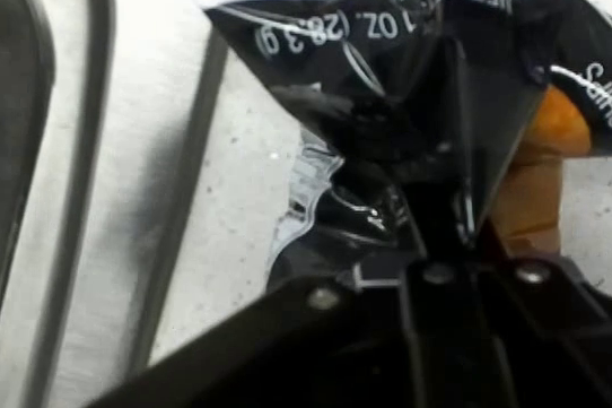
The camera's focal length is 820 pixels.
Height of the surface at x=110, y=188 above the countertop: 0.0 cm
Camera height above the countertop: 24.8 cm
